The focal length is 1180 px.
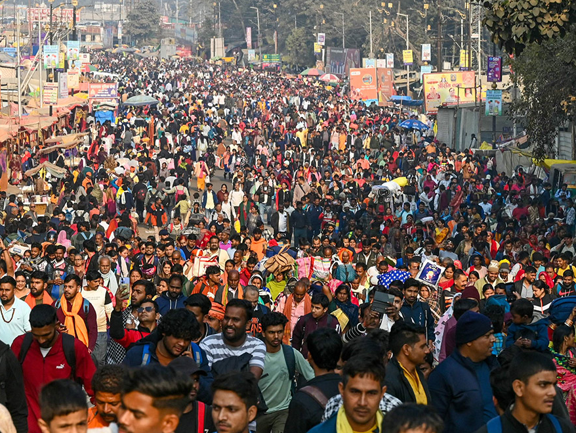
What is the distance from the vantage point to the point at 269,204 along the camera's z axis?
24.2m

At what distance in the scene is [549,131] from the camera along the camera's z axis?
21637 millimetres

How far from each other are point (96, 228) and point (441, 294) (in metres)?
8.11

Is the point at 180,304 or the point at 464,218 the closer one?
the point at 180,304

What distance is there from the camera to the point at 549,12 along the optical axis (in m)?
15.5

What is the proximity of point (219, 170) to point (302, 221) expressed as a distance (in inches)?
645

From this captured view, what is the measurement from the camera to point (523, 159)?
32737 millimetres

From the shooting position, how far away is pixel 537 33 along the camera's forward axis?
1581cm

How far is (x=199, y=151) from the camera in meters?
36.7

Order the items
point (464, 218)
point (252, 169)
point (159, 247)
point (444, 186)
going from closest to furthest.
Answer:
1. point (159, 247)
2. point (464, 218)
3. point (444, 186)
4. point (252, 169)

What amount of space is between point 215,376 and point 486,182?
22.0 m

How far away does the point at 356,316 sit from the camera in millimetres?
10365

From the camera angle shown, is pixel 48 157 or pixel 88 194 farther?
pixel 48 157

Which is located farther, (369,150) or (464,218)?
(369,150)

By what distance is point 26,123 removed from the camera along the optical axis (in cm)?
3865

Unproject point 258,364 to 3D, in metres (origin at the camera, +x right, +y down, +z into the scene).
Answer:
(-0.17, 0.86, 6.87)

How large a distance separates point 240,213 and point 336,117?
1069 inches

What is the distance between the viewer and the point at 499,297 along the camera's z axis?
10417 millimetres

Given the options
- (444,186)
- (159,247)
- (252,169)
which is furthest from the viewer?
(252,169)

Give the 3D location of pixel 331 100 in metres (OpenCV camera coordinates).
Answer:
(2.34, -6.19, 63.58)

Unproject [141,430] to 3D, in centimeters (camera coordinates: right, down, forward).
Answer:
(-49, 71, 390)

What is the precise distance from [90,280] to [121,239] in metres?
5.68

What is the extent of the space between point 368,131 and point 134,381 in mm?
38753
